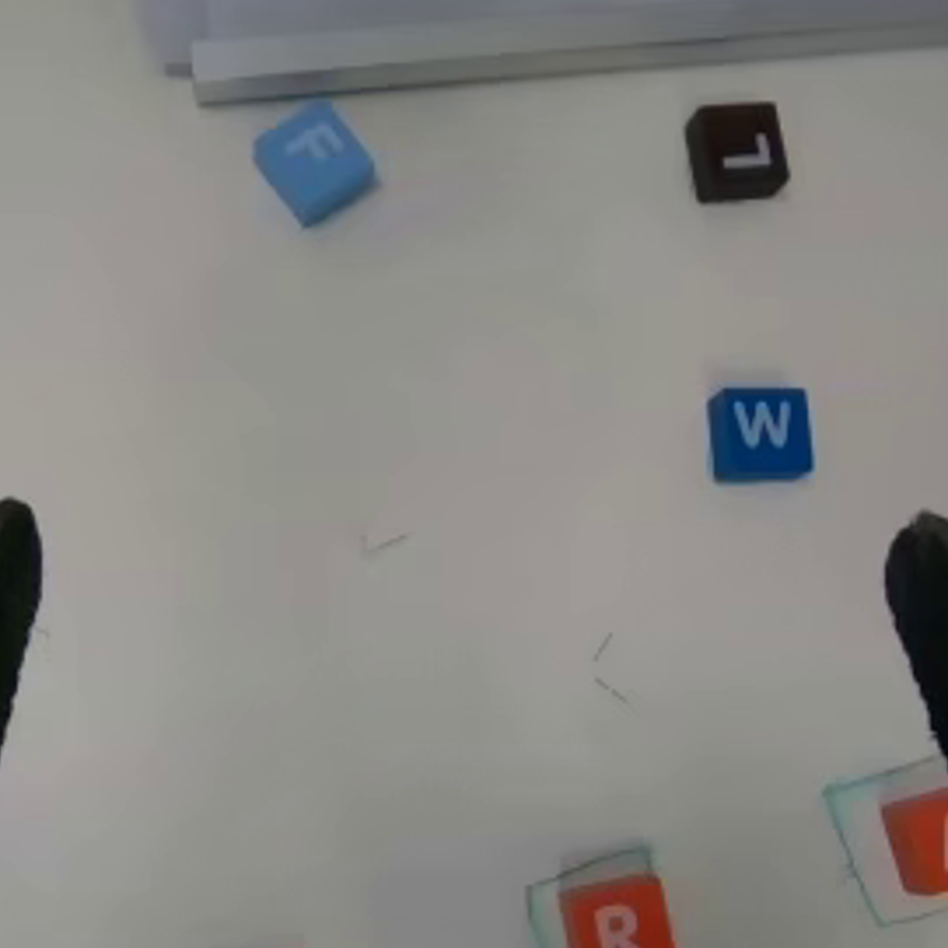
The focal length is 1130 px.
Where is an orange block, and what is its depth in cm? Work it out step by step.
Location: (610, 911)
Opposite edges: (567, 943), (670, 921)
Span in the image = √((670 - 567)² + (943 - 921)²) = 105 px
Real span ≈ 3.3 cm
Distance from the camera = focal length · real span / span in the image = 1130 · 3.3 / 105 = 35.5 cm
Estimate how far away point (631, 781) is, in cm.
36.9
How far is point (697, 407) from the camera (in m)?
0.393
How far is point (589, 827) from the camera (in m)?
0.365
